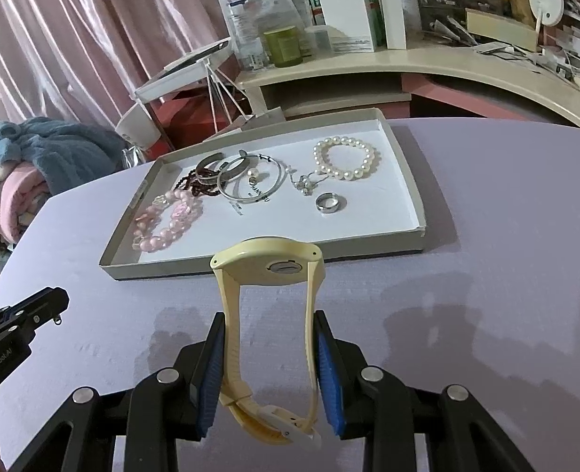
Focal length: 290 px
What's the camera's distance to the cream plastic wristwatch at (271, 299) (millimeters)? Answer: 208 mm
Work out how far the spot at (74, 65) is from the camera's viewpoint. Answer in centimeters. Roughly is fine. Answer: 76 cm
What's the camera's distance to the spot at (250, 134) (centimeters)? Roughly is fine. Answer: 34 cm
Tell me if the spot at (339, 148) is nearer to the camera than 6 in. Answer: no
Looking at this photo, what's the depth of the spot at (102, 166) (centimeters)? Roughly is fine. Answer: 97 cm
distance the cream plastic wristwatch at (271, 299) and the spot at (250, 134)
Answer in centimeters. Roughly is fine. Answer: 22 cm
